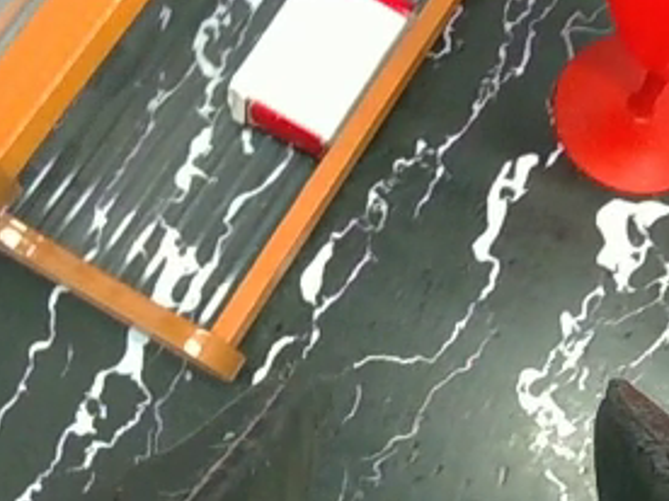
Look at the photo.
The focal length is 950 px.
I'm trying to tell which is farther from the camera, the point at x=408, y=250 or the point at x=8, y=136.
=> The point at x=408, y=250
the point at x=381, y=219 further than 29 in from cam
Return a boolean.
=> False
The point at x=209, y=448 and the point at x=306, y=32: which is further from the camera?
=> The point at x=306, y=32
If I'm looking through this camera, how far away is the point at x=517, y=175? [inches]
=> About 15.8 in
